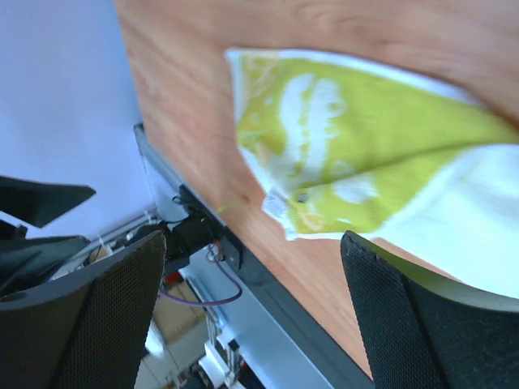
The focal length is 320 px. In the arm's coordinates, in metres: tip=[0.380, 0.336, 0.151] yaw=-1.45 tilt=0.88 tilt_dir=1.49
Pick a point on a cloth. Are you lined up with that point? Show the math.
Cloth: at (366, 147)
Where the gripper would land if lowered vertically: (401, 142)
Error right in the picture ~ -0.023 m
Error up in the picture ~ -0.016 m
Picture right, in the arm's axes = (cos(yaw), sin(yaw)) = (cos(-1.45), sin(-1.45)) = (0.121, -0.993)
Picture up, in the arm's axes = (-sin(yaw), cos(yaw)) = (0.993, 0.121)
Move = error right * picture right + error up * picture up = -0.023 * (0.121, -0.993) + (-0.016) * (0.993, 0.121) = (-0.019, 0.021) m
Target = tip + move = (0.380, 0.336) + (-0.019, 0.021) = (0.361, 0.357) m
Distance to move = sqrt((-0.019)**2 + 0.021**2) = 0.028 m
Lined up (within 0.02 m)? 0.028 >= 0.02, so no
